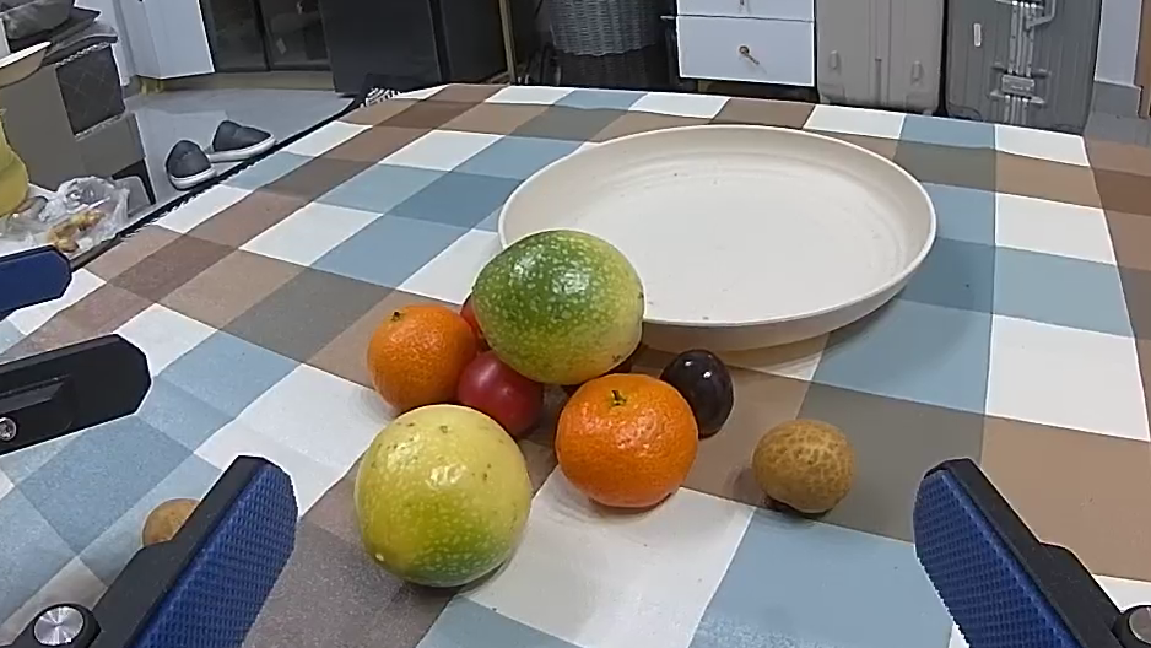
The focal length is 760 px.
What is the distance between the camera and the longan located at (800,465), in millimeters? Estimated at 224 mm.
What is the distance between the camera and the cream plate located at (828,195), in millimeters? Estimated at 429 mm.
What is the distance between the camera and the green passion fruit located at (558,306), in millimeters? Estimated at 243 mm.
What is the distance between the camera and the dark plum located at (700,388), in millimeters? Estimated at 267 mm.
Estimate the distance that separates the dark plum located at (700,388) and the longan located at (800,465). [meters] About 0.054 m, straight-line.
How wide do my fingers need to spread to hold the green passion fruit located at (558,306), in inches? The green passion fruit located at (558,306): about 2.2 in.
